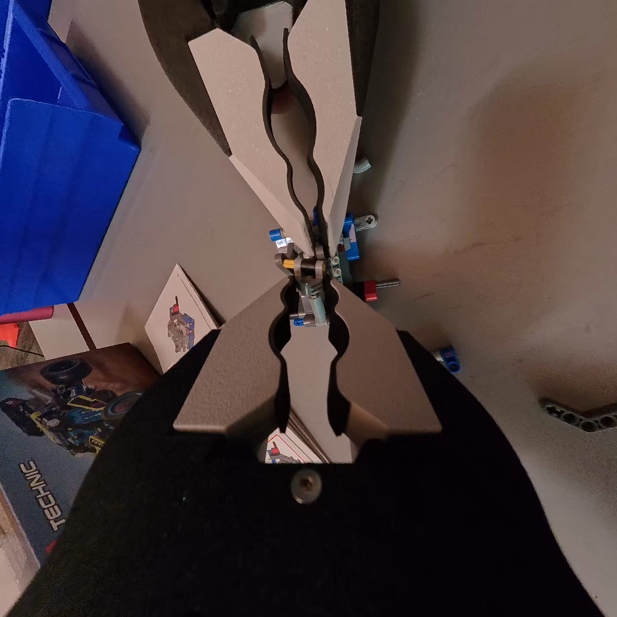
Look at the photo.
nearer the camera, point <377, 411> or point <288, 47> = point <377, 411>
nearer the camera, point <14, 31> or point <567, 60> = point <567, 60>
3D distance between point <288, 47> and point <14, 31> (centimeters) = 41.5
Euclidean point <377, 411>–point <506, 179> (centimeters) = 15.8
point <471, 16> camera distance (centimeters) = 14.5
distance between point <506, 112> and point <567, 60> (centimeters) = 2.9
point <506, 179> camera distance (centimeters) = 14.7
